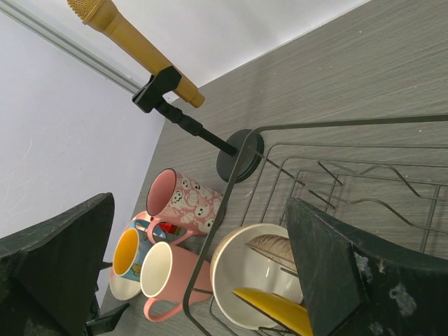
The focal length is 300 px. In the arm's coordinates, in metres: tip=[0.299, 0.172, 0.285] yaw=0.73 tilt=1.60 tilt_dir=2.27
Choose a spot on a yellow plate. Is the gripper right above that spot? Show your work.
Yellow plate: at (278, 308)
Spot straight below the gripper: (412, 313)
Offset right in the image: about -0.044 m
Offset up in the image: about -0.016 m
Image right, in the arm's axes = (cos(yaw), sin(yaw)) = (cos(0.73), sin(0.73)) = (0.745, 0.667)
Image up, in the arm's axes = (-sin(yaw), cos(yaw)) = (-0.667, 0.745)
Move = offset right * image right + offset up * image up = -0.044 * (0.745, 0.667) + (-0.016) * (-0.667, 0.745) = (-0.022, -0.041) m
New position = tip + move = (0.299, 0.172) + (-0.022, -0.041) = (0.277, 0.131) m
Distance to move = sqrt((-0.022)^2 + (-0.041)^2) = 0.047 m
Lined up (within 0.02 m)? 0.047 >= 0.02, so no
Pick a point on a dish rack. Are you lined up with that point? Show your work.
Dish rack: at (328, 178)
Spot straight below the gripper: (412, 313)
Offset right in the image: about -0.029 m
Offset up in the image: about 0.179 m
Image right, in the arm's axes = (cos(yaw), sin(yaw)) = (cos(0.73), sin(0.73)) = (0.745, 0.667)
Image up, in the arm's axes = (-sin(yaw), cos(yaw)) = (-0.667, 0.745)
Move = offset right * image right + offset up * image up = -0.029 * (0.745, 0.667) + 0.179 * (-0.667, 0.745) = (-0.141, 0.114) m
New position = tip + move = (0.299, 0.172) + (-0.141, 0.114) = (0.158, 0.286) m
Distance to move = sqrt((-0.141)^2 + 0.114^2) = 0.181 m
Lined up (within 0.02 m)? 0.181 >= 0.02, so no
